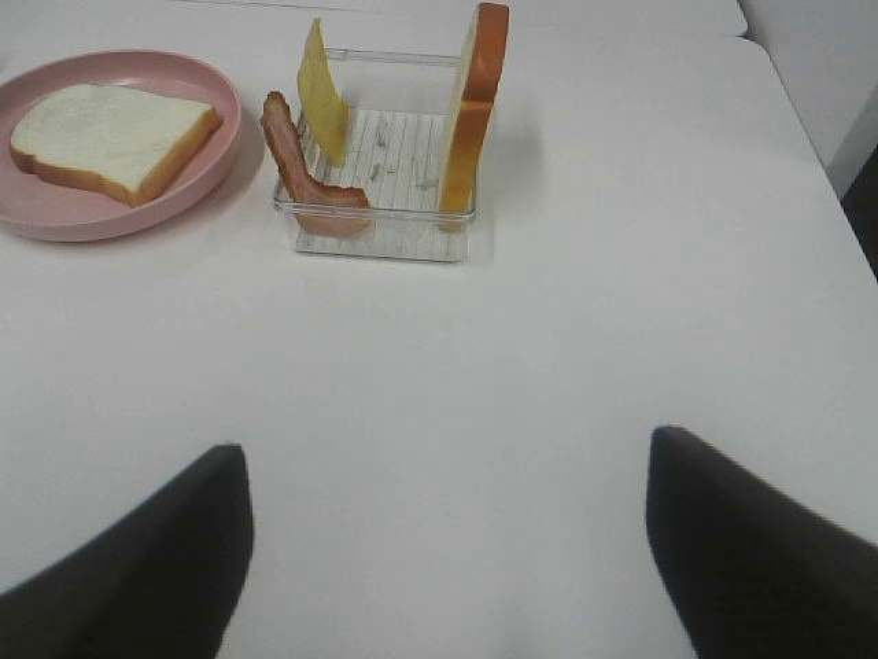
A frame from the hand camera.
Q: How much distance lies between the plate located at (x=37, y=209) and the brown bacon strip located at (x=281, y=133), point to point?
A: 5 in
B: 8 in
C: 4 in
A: B: 8 in
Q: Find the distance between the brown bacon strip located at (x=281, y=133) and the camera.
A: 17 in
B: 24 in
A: A: 17 in
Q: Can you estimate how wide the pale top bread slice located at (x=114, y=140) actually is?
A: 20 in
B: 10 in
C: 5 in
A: C: 5 in
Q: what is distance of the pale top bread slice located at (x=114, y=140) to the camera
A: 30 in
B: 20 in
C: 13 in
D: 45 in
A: B: 20 in
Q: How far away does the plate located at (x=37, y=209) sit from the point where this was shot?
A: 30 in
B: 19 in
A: B: 19 in
